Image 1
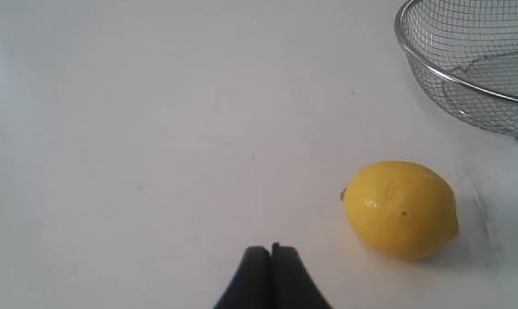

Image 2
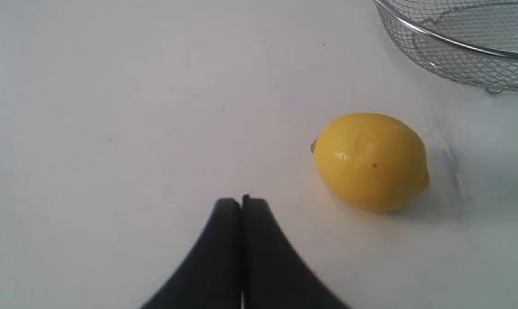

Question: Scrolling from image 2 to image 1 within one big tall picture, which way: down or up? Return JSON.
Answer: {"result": "up"}

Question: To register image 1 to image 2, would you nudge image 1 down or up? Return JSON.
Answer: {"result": "up"}

